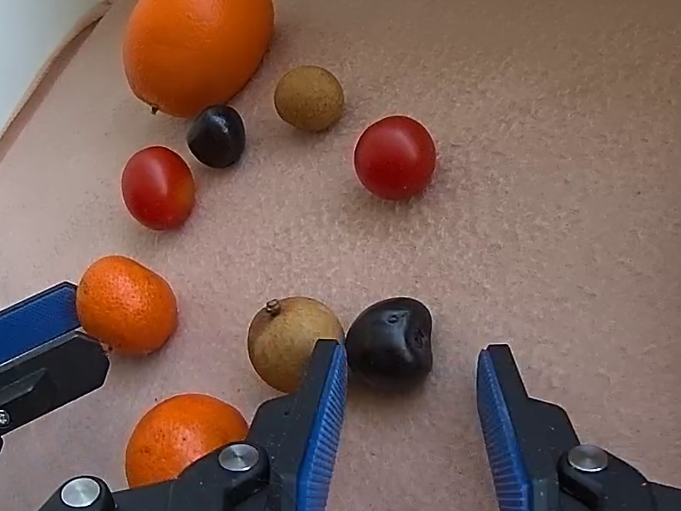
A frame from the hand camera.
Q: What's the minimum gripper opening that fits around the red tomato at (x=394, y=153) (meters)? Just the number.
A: 0.025
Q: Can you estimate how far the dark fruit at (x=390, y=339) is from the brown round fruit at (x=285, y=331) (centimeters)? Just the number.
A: 2.6
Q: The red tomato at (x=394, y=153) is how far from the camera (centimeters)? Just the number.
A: 15.4
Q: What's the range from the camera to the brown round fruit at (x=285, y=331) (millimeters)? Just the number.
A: 128
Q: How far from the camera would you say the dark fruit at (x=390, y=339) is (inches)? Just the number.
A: 5.0
